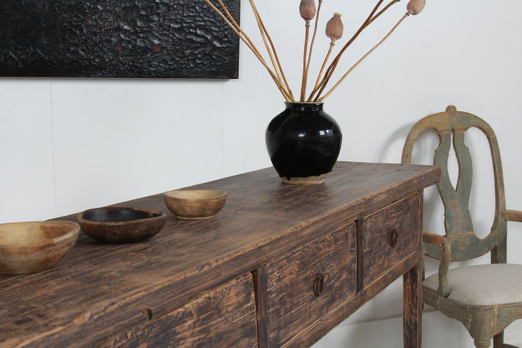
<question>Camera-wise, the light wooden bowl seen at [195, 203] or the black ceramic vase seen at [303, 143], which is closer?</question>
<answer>light wooden bowl</answer>
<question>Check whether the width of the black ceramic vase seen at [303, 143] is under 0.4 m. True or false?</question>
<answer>true</answer>
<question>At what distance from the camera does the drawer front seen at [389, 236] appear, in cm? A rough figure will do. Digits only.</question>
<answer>235</answer>
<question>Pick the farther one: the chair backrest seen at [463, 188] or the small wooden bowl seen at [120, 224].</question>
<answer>chair backrest</answer>
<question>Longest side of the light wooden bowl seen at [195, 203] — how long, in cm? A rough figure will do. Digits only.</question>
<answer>14</answer>
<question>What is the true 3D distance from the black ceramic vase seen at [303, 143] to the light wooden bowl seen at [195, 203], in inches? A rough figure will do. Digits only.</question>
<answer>19</answer>
